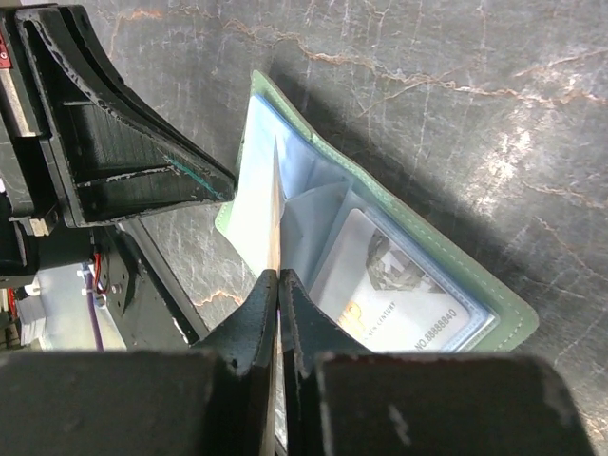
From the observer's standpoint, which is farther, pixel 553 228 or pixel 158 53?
pixel 158 53

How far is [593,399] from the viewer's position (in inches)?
4.95

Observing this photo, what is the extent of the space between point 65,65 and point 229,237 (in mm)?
121

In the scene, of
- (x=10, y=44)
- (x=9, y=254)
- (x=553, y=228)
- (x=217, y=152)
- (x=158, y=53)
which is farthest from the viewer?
(x=9, y=254)

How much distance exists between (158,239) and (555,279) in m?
0.29

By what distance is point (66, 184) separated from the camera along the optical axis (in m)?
0.19

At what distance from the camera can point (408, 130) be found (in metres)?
0.16

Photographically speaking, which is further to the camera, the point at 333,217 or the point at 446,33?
the point at 333,217

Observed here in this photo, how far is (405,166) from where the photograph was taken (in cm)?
16.0

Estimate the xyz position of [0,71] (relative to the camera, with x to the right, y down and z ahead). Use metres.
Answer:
(-0.124, -0.064, 0.160)

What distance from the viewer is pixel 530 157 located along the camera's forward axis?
12.8cm

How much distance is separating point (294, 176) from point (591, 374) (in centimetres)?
12.2

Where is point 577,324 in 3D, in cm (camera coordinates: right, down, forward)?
(8.1, 2.9, 12.6)

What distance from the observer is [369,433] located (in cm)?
3.0

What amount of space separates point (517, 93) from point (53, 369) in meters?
0.14

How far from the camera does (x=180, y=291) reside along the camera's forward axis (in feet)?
1.06

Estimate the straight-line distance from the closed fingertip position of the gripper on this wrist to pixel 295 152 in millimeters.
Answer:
58

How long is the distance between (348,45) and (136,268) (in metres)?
0.29

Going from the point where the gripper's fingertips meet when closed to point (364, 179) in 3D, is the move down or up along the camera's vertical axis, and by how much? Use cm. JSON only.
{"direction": "up", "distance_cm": 3.7}

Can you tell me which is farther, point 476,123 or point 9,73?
point 9,73

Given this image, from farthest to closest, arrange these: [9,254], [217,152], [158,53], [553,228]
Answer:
[9,254]
[158,53]
[217,152]
[553,228]

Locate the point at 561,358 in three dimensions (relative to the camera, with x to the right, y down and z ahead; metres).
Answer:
(0.080, 0.041, 0.130)

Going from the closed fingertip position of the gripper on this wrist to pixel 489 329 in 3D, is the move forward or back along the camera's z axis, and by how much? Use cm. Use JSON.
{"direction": "back", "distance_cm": 1.8}

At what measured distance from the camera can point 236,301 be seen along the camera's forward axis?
26.2cm

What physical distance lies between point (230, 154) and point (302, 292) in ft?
0.48

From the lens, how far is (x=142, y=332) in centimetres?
37.8

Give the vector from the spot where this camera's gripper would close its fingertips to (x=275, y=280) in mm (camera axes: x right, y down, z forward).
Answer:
(0, -1, -21)
